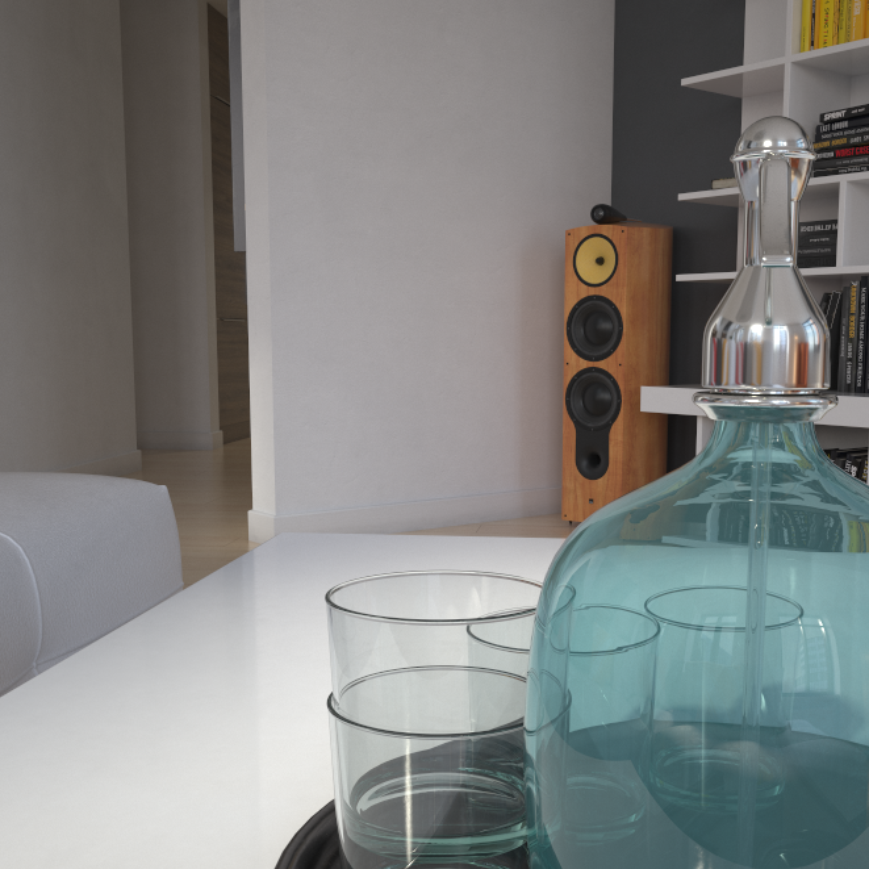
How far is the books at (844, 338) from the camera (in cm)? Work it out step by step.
Opposite edges: (845, 285), (840, 391)
Actual size ≈ 31.0 cm
Apparent size = √((845 − 840)² + (391 − 285)²) = 106 px
Focal length ≈ 1170 px
Distance from the camera = focal length × actual size / apparent size = 1170 × 31.0 / 106 = 342.2 cm
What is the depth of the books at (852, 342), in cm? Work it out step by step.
Opposite edges: (856, 278), (849, 392)
Actual size ≈ 32.9 cm
Apparent size = √((856 − 849)² + (392 − 278)²) = 114 px
Distance from the camera = focal length × actual size / apparent size = 1170 × 32.9 / 114 = 337.7 cm
